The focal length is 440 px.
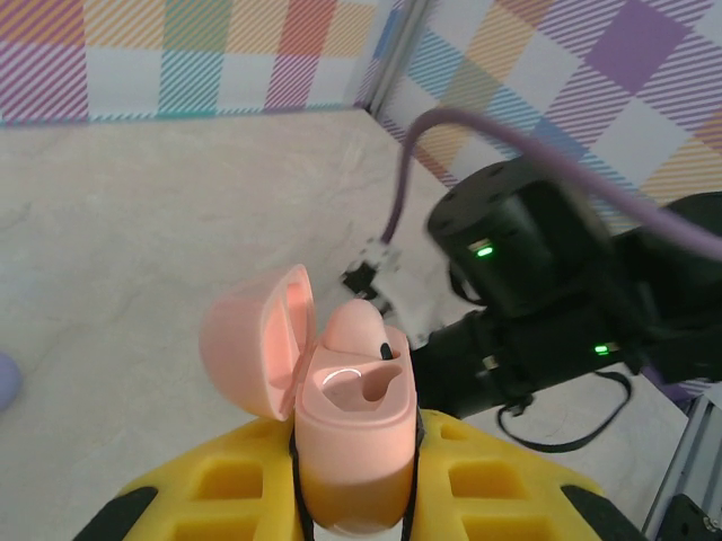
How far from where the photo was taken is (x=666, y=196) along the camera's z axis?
59.8 centimetres

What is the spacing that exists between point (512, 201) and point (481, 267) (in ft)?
0.113

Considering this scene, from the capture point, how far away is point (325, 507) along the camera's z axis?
0.222 ft

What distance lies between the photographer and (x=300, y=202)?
0.578 meters

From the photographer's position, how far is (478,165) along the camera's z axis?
78.6cm

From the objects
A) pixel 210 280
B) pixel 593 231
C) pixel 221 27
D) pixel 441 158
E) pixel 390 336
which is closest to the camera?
pixel 390 336

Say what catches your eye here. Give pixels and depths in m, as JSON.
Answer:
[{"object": "pale pinkish-beige earbud", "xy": [359, 327], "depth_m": 0.089}, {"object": "pink charging case", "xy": [352, 434], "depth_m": 0.063}]

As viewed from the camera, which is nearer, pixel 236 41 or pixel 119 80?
pixel 119 80

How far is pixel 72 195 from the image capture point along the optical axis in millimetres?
447

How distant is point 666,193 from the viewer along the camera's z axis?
597 mm

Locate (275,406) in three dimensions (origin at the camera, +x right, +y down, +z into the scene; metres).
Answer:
(-0.012, 0.021, 0.068)

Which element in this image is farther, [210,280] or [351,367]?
[210,280]

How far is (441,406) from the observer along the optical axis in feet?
0.873

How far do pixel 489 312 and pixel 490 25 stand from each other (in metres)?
0.640

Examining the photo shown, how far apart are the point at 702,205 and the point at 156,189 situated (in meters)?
0.487

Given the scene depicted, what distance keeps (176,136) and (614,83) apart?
596mm

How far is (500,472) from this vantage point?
66 millimetres

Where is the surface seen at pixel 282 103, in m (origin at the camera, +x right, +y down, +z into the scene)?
(-0.122, -0.285, 0.746)
